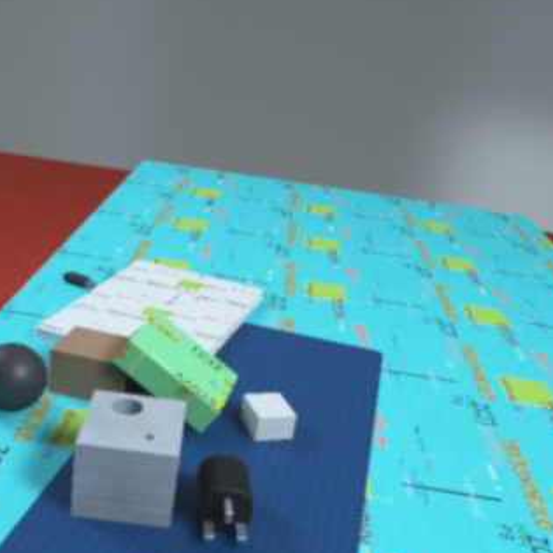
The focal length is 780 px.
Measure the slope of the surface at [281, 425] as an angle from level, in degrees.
89

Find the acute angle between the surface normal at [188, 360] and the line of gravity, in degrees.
30

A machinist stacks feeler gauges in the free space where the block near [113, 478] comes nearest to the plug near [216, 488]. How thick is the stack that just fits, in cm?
1.4

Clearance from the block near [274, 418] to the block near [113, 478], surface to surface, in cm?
7.9

